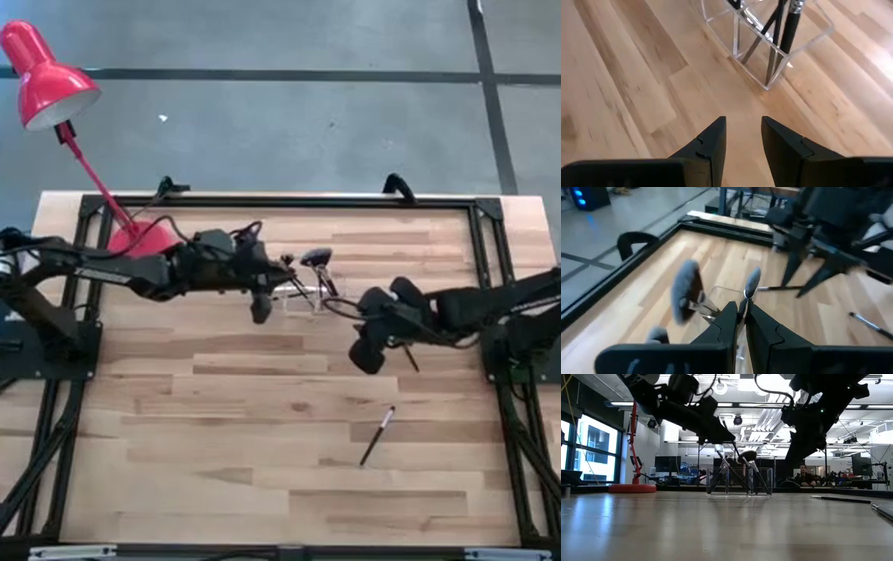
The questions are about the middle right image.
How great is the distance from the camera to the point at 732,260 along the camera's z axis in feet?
1.48

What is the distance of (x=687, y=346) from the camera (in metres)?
0.04

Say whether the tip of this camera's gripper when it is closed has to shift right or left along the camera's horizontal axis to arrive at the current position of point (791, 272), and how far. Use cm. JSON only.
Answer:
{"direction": "right", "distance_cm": 8.4}

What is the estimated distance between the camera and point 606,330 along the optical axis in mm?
263

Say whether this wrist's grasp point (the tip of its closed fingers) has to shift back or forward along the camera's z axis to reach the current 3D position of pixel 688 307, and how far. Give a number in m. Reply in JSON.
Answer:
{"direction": "forward", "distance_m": 0.060}

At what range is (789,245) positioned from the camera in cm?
24.6

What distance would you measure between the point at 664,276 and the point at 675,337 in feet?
0.53

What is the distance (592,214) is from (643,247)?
9.685ft

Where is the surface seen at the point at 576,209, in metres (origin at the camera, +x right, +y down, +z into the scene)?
(-2.385, -1.140, 2.618)

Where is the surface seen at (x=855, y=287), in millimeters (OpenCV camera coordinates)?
(315, 12, 413)

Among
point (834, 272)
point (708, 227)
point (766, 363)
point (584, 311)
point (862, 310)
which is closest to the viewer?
point (766, 363)

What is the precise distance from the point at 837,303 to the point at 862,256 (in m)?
0.20

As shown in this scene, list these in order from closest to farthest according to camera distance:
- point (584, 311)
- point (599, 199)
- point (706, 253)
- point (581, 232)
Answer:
point (584, 311)
point (706, 253)
point (581, 232)
point (599, 199)

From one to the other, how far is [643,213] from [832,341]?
124.64 inches

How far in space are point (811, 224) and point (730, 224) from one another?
388mm

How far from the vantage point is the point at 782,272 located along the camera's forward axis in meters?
0.43

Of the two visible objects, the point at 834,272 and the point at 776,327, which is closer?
the point at 776,327

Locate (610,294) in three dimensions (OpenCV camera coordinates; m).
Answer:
(-0.224, 0.023, 0.319)

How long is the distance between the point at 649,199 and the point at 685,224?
133.12 inches

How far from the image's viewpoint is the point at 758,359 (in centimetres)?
7.4

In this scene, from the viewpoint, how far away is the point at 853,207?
0.16 metres

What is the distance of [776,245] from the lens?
49.8 cm

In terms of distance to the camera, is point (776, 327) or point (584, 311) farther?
point (584, 311)

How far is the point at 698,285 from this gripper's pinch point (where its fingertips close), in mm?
88

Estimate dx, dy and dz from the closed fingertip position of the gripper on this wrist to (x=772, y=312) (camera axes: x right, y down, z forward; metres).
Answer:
(0.075, 0.039, 0.216)

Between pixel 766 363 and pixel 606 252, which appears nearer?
pixel 766 363

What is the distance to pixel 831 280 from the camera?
423 millimetres
